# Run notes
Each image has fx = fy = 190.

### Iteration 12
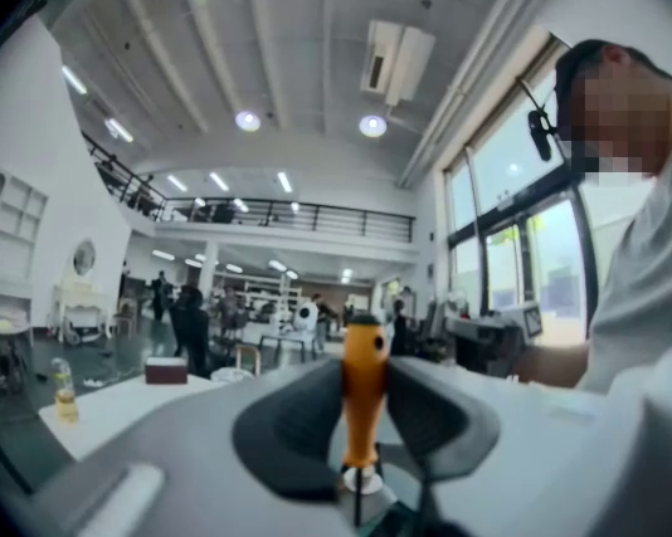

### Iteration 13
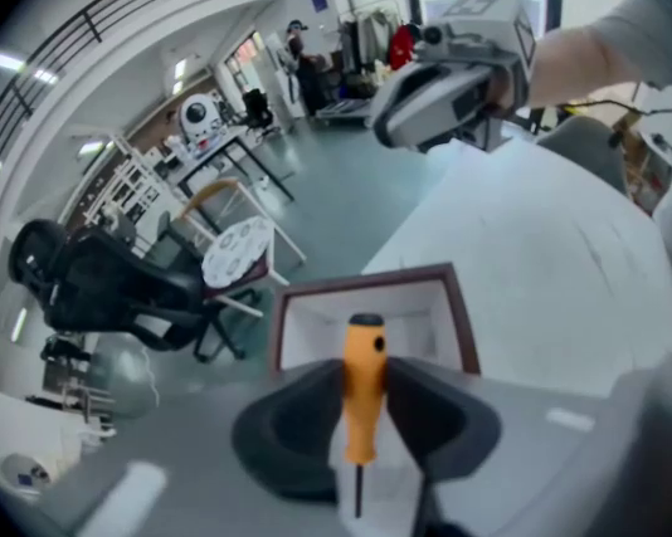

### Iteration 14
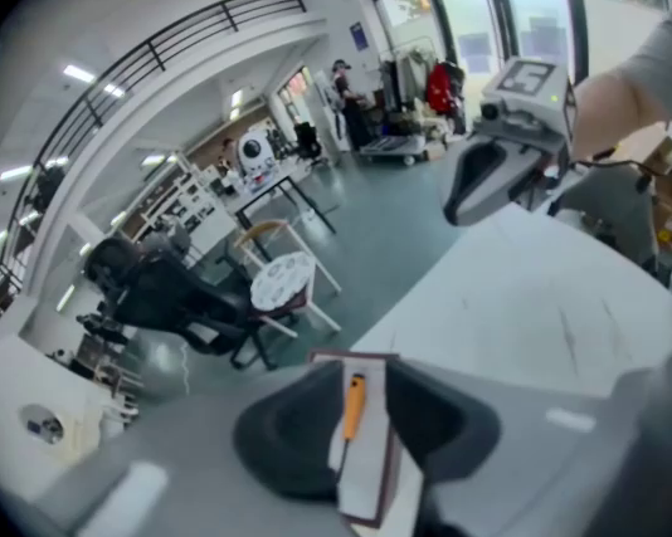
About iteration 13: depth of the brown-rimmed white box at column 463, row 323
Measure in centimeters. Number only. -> 10
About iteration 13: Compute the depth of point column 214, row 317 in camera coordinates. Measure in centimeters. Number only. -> 108
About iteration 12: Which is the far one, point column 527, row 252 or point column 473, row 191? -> point column 473, row 191
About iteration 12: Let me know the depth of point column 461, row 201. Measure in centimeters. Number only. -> 320
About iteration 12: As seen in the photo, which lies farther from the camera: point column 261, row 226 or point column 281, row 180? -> point column 281, row 180
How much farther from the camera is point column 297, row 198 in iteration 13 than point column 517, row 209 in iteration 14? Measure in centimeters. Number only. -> 135
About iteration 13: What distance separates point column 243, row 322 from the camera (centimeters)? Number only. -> 119
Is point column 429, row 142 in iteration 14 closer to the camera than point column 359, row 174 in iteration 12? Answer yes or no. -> Yes.
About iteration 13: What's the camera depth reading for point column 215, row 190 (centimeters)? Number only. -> 76
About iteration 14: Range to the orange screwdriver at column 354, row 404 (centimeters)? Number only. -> 19
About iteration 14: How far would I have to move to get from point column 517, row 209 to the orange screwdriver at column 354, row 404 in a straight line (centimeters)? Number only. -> 52
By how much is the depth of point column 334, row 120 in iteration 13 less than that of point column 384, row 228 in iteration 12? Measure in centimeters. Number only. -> 236
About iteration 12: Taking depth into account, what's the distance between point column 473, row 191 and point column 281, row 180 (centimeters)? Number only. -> 636
